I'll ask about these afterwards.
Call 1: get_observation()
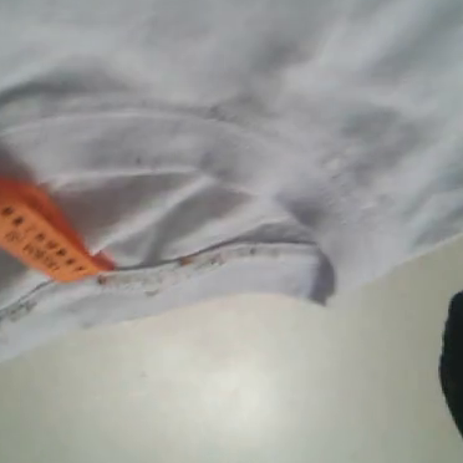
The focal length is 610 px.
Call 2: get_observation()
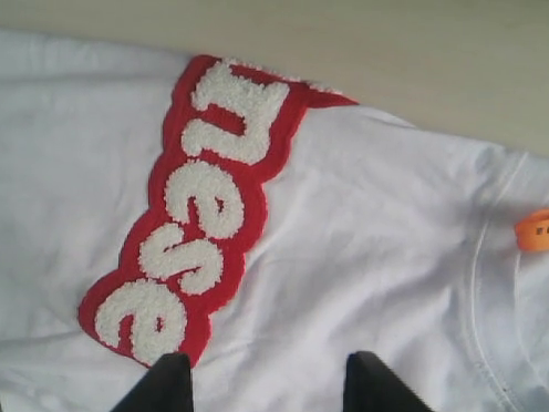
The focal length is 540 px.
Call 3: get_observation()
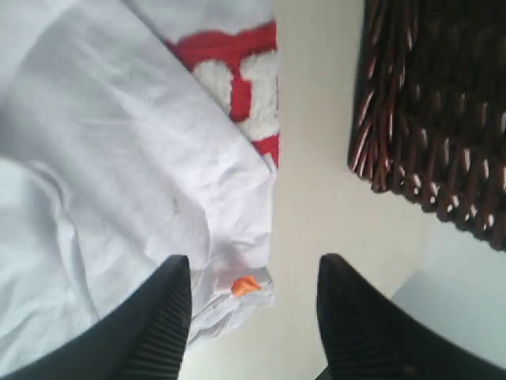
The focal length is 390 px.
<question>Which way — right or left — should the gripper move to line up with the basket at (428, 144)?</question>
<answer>right</answer>
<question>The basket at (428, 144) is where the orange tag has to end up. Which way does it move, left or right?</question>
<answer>right</answer>
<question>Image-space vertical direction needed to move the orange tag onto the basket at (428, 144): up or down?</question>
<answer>up</answer>
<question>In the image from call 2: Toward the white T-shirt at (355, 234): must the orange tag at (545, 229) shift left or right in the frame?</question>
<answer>left</answer>
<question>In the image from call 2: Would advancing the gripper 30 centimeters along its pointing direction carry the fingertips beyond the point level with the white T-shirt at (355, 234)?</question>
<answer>yes</answer>
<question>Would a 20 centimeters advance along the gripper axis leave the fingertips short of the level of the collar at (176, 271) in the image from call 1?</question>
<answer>no</answer>
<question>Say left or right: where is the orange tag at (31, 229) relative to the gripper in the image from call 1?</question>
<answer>left</answer>
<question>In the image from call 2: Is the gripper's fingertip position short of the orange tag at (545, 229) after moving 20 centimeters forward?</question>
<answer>no</answer>
